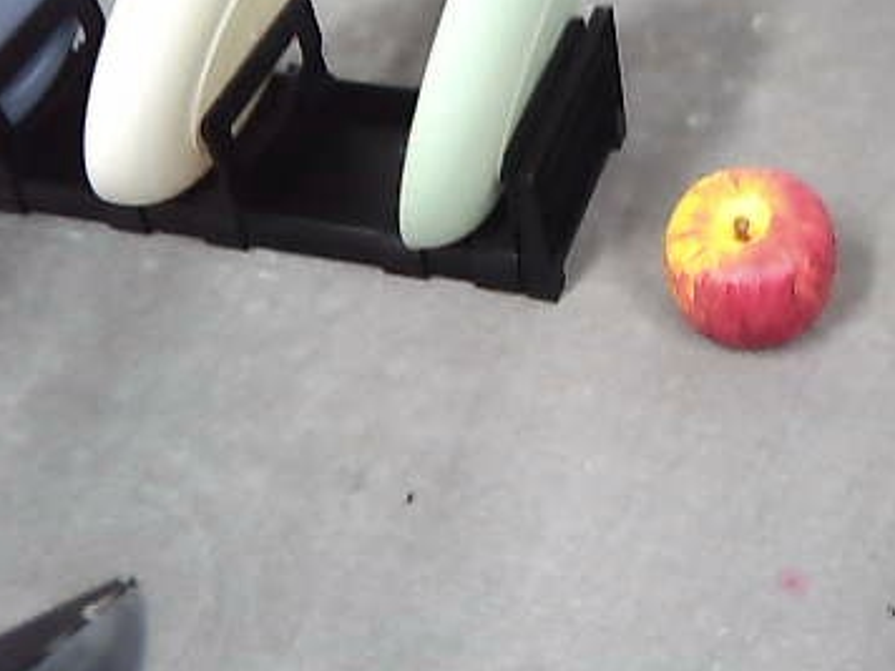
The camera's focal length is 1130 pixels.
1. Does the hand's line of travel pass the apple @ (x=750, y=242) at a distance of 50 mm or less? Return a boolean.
false
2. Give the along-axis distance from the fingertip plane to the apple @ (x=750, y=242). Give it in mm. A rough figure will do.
About 323 mm along the axis.
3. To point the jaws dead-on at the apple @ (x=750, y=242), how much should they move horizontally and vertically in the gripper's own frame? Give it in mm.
It's 76 mm right and 35 mm down in the gripper's frame.
